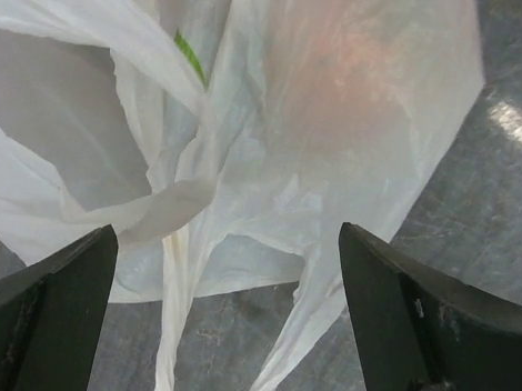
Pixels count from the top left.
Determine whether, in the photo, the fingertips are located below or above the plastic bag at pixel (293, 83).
below

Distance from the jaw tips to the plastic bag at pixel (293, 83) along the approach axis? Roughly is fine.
roughly 0.12 metres

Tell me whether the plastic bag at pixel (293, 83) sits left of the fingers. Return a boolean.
false

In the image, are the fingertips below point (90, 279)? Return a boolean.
false

